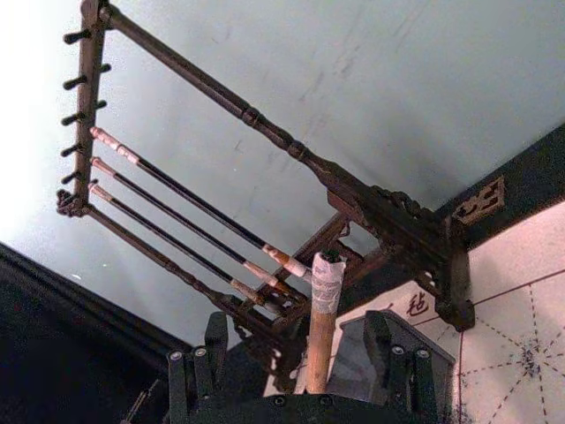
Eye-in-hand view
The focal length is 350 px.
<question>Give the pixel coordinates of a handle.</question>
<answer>322,309</answer>
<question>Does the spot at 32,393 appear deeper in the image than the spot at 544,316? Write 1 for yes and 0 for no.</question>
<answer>1</answer>
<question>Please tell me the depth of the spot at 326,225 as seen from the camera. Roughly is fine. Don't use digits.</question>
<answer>Two hundred ninety millimetres.</answer>
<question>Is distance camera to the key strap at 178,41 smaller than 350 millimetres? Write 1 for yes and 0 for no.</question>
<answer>Not in the image.</answer>
